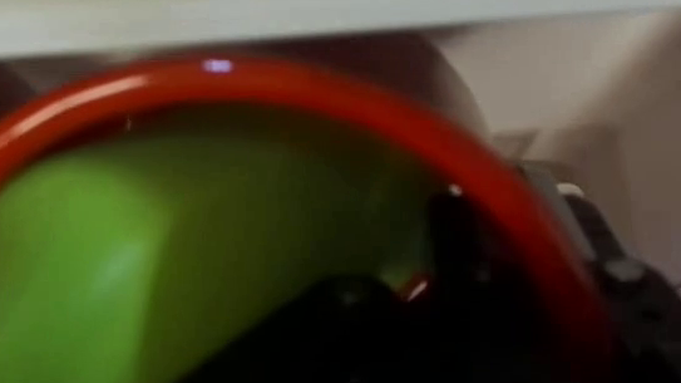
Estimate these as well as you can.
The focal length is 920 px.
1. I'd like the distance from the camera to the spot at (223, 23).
Approx. 9.5 cm
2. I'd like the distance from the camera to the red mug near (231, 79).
Approx. 11.2 cm
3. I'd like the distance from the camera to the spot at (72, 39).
Approx. 9.2 cm
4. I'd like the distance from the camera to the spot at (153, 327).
Approx. 11.0 cm
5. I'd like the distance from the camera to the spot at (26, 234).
Approx. 11.0 cm
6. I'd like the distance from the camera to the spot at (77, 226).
Approx. 10.9 cm
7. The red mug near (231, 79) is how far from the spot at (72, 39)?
Approx. 2.4 cm
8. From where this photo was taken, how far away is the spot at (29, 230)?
Approx. 11.0 cm
